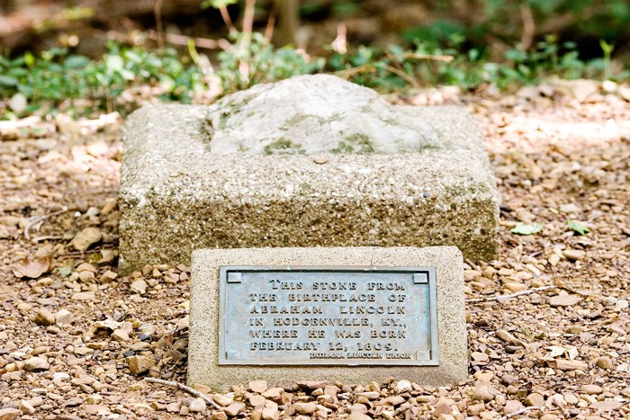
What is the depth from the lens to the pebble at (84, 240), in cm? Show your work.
Edge pixels: (72, 247), (100, 229)
Real size parallel to the image plane ~ 15.4 cm
Size in the image = sqrt((100 - 72)**2 + (247 - 229)**2) = 33 px
Focal length ~ 870 px
Depth = focal length * real size / size in the image = 870 * 15.4 / 33 = 406.0 cm
